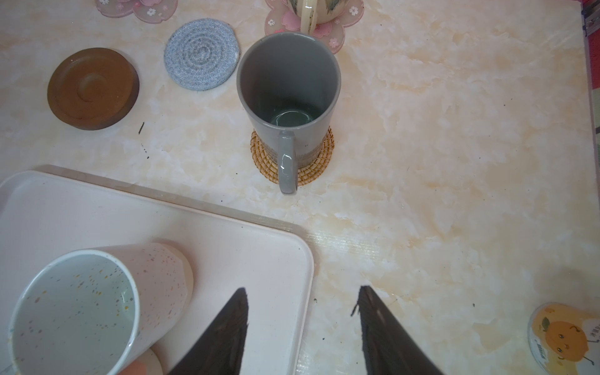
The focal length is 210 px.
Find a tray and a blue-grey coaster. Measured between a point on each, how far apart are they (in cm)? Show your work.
Tray: pixel (61, 215), depth ≈ 25.1 cm
Blue-grey coaster: pixel (203, 48), depth ≈ 29.7 cm
Gap across the image ≈ 25.9 cm
Depth gap = 29.7 - 25.1 = 4.6 cm
Straight-line distance = sqrt(gap across the image^2 + depth gap^2) = sqrt(25.9^2 + 4.6^2) = 26.3 cm
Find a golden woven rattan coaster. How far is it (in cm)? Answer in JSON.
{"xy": [309, 172], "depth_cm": 26.6}
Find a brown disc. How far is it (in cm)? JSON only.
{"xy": [94, 82], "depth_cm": 28.3}
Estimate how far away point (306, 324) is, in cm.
23.6
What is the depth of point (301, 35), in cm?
17.2
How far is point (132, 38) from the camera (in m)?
0.306
